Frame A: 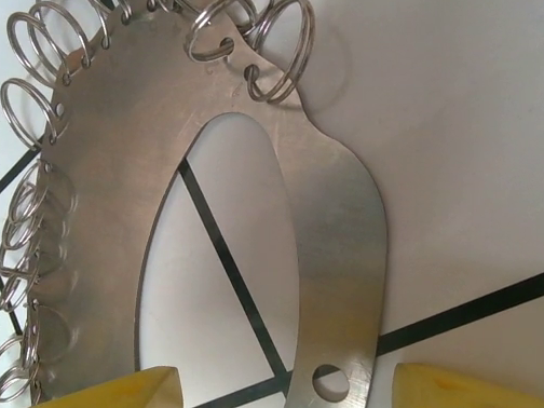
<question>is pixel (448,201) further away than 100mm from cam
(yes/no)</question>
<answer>no</answer>
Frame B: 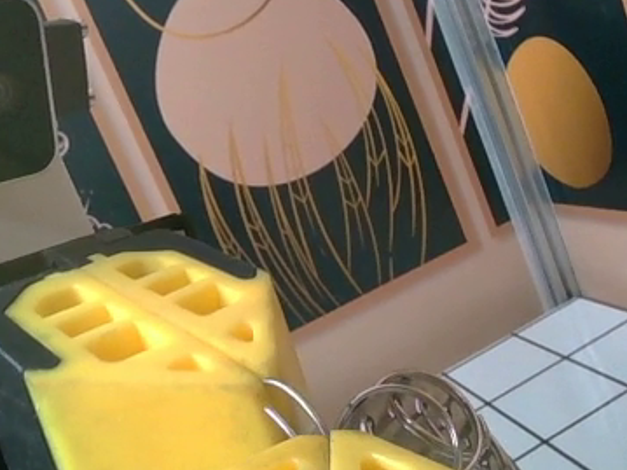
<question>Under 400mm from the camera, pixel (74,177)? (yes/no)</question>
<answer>no</answer>
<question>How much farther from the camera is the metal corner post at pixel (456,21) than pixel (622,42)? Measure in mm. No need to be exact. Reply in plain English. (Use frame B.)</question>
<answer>From the viewpoint, the metal corner post at pixel (456,21) is farther than pixel (622,42) by approximately 188mm.</answer>
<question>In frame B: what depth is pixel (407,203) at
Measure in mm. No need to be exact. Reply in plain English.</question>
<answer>The range from the camera to pixel (407,203) is 846mm.</answer>
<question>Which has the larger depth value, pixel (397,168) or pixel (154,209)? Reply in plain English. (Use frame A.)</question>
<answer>Measured from the camera, the farther of pixel (397,168) and pixel (154,209) is pixel (154,209).</answer>
